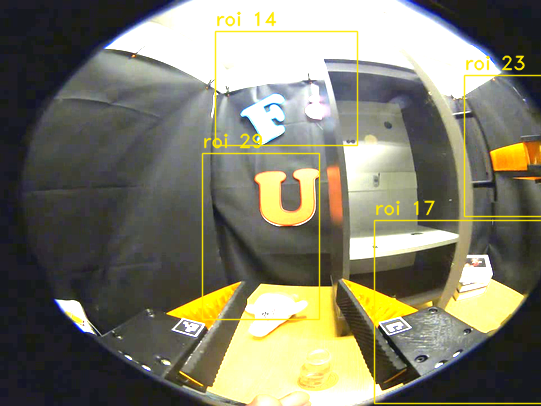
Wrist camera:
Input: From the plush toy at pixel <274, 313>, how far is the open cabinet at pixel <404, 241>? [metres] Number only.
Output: 0.44
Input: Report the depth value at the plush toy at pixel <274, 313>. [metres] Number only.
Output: 0.46
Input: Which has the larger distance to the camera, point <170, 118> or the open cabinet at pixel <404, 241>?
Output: point <170, 118>
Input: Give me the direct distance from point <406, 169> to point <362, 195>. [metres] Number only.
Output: 0.22
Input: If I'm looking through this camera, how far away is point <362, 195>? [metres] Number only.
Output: 0.57
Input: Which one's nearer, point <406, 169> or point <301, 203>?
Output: point <406, 169>
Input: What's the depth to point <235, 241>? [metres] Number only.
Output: 0.89
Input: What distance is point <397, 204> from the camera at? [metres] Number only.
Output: 0.54
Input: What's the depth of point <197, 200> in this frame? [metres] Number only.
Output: 0.80
